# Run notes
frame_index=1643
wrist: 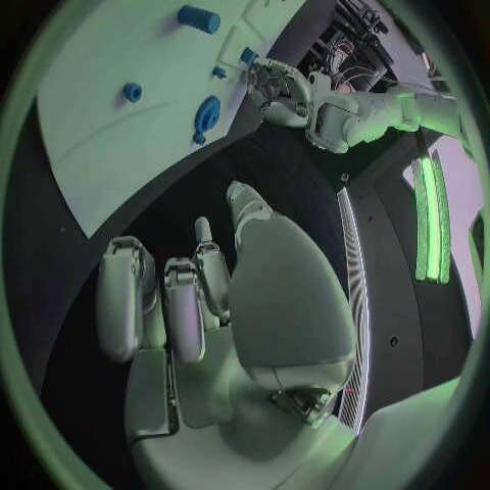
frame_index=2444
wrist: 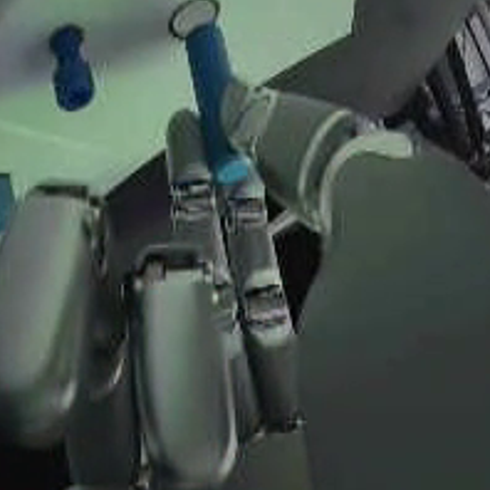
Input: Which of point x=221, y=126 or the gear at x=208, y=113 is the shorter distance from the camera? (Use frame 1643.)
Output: Looks like the gear at x=208, y=113.
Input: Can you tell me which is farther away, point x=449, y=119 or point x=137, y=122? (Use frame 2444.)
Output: Point x=449, y=119, by depth.
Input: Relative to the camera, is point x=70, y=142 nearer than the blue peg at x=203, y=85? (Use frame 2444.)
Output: No
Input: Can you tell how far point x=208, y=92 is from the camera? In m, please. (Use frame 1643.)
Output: It's 0.171 m away.
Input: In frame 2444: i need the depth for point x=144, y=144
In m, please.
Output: 0.218 m.
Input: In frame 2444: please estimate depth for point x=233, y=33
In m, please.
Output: I'd say 0.155 m.
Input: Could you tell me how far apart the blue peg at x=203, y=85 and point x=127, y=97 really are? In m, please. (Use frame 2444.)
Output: Straight line: 0.053 m.
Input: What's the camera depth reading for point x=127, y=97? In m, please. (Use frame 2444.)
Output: Approximately 0.157 m.
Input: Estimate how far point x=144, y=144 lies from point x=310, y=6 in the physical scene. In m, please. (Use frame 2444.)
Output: roughly 0.127 m
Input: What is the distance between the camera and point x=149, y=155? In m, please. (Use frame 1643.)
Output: Close to 0.159 m.
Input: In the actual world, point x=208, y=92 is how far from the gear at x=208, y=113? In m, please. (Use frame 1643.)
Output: Around 0.033 m, point to point.
